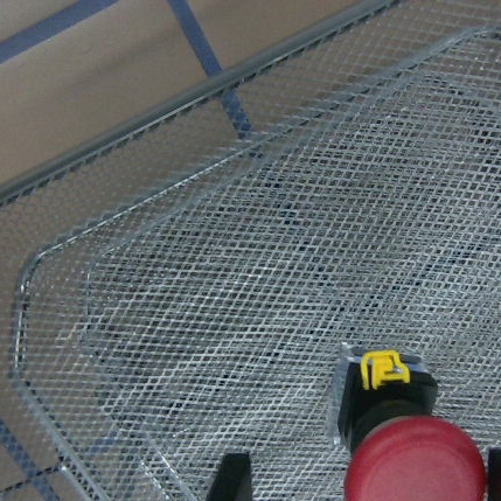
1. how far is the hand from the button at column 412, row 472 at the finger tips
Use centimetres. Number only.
1.3
